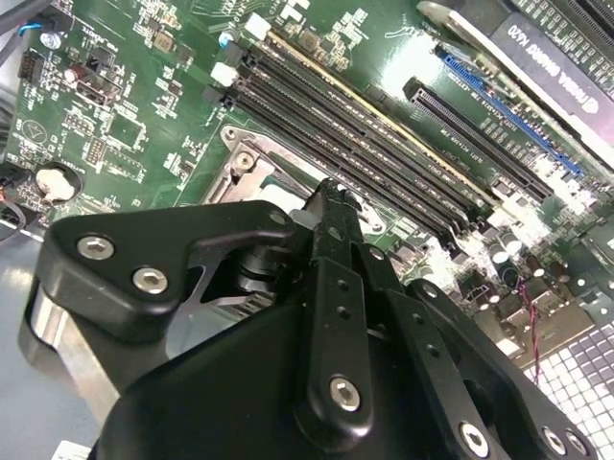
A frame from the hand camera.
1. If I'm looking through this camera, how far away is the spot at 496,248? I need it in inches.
8.4 in
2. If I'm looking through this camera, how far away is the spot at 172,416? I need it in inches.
2.1 in
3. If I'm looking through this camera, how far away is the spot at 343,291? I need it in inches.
3.5 in
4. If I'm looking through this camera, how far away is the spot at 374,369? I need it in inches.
3.2 in
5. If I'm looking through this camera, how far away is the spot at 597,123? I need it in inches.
4.2 in
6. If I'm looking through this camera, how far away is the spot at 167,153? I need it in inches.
7.8 in
